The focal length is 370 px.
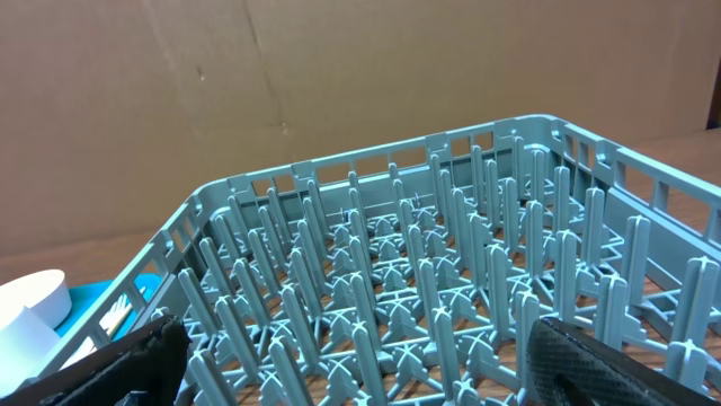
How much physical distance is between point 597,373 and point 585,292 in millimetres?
292

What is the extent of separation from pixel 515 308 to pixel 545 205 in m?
0.189

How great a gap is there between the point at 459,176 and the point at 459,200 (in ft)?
0.478

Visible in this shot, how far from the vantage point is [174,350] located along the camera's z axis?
0.291 feet

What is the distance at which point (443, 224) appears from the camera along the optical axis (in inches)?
18.38

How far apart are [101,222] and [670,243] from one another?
0.824 metres

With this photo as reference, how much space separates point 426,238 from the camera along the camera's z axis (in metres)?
0.411

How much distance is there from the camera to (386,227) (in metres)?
0.466

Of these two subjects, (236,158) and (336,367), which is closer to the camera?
(336,367)

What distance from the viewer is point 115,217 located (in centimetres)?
67.0

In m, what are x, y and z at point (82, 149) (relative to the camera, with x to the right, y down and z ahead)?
(-0.466, -0.088, 0.615)

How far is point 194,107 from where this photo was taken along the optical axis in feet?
1.907

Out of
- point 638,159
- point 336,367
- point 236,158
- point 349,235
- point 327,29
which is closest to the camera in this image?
point 336,367

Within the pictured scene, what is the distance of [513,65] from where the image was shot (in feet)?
1.782

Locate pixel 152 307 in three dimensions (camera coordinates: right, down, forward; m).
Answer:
(-0.197, 0.102, 0.349)

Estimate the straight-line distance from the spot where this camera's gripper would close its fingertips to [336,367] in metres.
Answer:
0.197

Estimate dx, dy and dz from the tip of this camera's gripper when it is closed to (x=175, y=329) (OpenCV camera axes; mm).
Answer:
(-45, -3, -5)

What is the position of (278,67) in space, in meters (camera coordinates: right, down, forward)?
(-0.119, -0.203, 0.552)

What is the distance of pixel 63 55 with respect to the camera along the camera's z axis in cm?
55.3

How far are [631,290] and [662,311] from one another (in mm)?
26

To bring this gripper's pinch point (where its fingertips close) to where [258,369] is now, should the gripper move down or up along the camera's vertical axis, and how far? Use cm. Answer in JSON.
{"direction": "down", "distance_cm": 10.6}

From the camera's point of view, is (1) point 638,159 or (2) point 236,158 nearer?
(1) point 638,159

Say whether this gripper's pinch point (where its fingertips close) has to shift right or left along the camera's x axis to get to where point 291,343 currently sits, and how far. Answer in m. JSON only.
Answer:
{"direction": "left", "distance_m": 0.059}

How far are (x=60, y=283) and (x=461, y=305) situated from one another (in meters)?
0.478

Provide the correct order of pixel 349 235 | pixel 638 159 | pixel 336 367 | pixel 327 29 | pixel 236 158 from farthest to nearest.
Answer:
pixel 236 158 > pixel 327 29 > pixel 349 235 > pixel 638 159 > pixel 336 367

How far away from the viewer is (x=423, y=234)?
44.4 cm

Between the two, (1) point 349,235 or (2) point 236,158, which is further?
(2) point 236,158
